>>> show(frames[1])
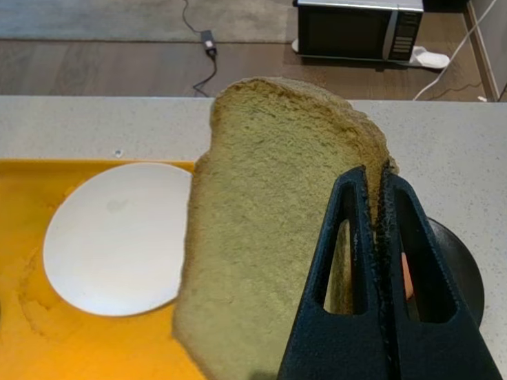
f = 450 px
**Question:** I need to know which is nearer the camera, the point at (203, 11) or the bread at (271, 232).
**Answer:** Looks like the bread at (271, 232).

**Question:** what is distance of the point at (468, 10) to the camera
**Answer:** About 2001 mm.

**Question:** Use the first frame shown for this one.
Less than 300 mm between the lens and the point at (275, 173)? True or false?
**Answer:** true

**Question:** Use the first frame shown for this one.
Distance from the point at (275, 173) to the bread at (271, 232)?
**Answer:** Around 21 mm, point to point.

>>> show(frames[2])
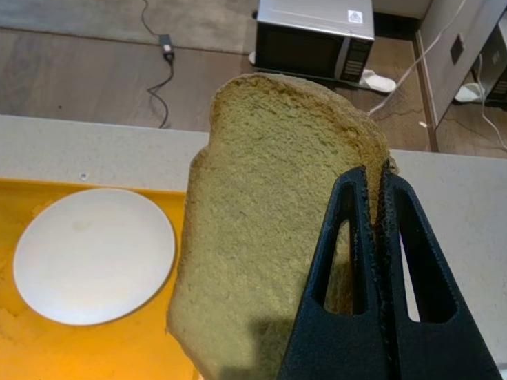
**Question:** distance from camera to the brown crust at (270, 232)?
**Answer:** Looks like 151 mm.

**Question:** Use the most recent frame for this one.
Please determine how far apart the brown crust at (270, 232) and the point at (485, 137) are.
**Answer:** I'd say 2117 mm.

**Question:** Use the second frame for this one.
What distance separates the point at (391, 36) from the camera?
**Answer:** 2271 mm from the camera.

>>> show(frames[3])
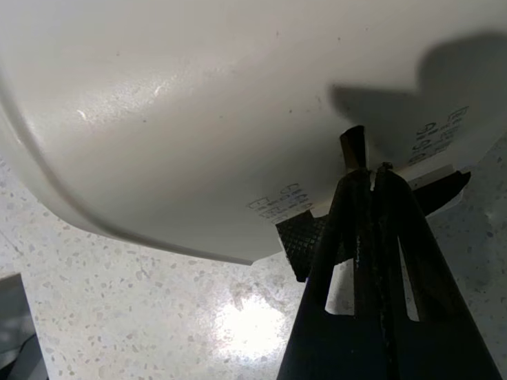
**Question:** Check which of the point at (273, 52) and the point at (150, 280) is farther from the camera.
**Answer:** The point at (150, 280).

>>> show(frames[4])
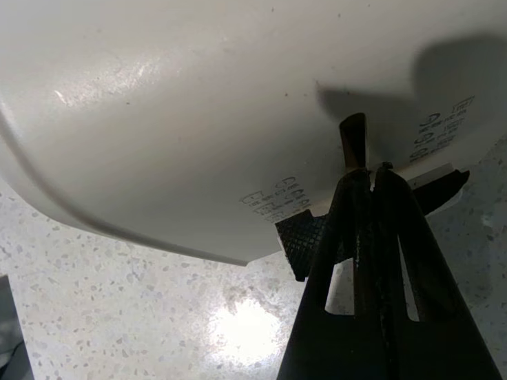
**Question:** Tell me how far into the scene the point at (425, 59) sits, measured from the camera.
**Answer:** About 84 mm.

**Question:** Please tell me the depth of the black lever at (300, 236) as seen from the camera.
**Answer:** That's 126 mm.

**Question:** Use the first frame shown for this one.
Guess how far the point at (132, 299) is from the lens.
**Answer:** Roughly 517 mm from the viewpoint.

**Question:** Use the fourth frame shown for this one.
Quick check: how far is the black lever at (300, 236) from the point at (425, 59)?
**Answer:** It's about 61 mm.

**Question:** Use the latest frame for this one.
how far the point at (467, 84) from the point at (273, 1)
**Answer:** Approximately 49 mm.

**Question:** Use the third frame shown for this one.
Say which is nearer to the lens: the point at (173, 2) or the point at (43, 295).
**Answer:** The point at (173, 2), it seems.

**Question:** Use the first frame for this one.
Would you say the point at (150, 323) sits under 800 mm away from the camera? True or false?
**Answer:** true

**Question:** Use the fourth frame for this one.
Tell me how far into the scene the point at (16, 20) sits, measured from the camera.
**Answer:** Estimated at 79 mm.

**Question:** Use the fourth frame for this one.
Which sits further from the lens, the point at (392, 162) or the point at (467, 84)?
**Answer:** That would be the point at (392, 162).

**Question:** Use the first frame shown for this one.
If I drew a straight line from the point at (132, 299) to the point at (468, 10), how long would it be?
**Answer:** approx 2120 mm

